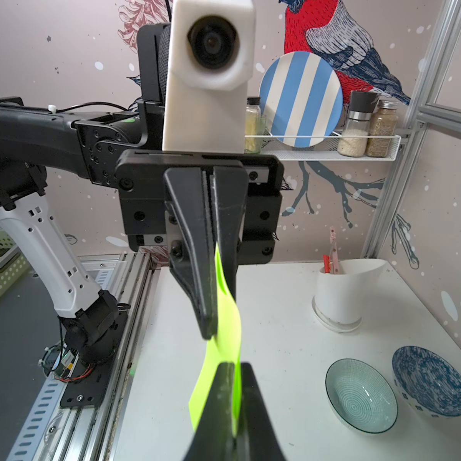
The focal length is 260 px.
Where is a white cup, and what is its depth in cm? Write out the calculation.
Location: (345, 289)
Edge pixels: (327, 326), (355, 259)
Span in the image = √((355 − 327)² + (326 − 259)²) = 73 px
Physical span ≈ 16.2 cm
Distance = focal length × physical span ÷ span in the image = 260 × 16.2 ÷ 73 = 57.7 cm
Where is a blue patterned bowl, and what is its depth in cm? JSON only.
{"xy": [432, 386], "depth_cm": 49.0}
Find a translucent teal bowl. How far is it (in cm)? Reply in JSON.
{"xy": [360, 392], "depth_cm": 46.6}
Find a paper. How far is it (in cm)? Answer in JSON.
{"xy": [224, 344], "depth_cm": 8.9}
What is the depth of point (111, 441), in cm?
43.0
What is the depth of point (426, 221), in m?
0.677
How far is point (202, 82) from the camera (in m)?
0.125
